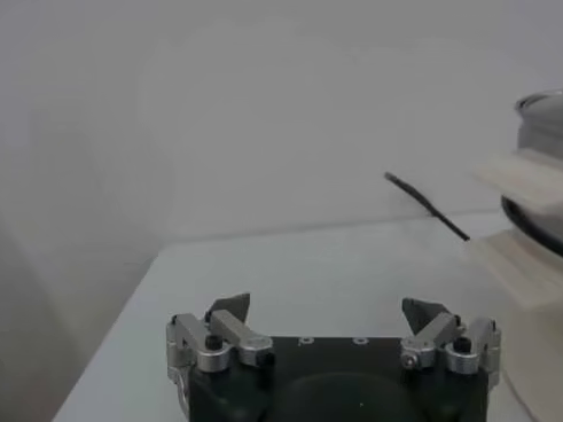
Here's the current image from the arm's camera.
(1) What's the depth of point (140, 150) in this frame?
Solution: 54.8 cm
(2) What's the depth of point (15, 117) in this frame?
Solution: 52.8 cm
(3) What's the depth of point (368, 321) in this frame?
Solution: 37.9 cm
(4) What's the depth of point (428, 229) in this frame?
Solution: 55.8 cm
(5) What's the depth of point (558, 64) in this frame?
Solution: 51.7 cm
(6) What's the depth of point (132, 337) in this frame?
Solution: 39.5 cm
